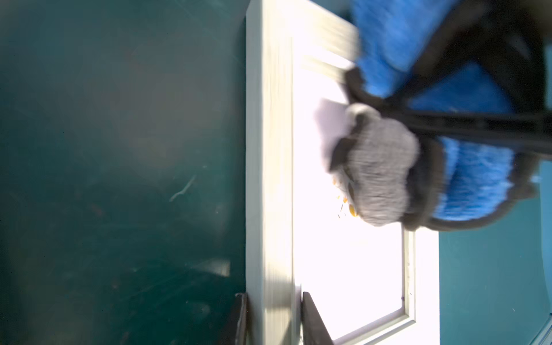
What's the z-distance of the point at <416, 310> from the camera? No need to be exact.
I'd say 0.14 m.

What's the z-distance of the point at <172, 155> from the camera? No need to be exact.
I'd say 0.08 m.

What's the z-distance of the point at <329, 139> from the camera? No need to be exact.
I'd say 0.11 m.

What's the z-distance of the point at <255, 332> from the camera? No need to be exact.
I'd say 0.08 m.

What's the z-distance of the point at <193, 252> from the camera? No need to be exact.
I'd say 0.08 m.

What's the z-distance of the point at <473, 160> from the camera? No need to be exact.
I'd say 0.08 m.

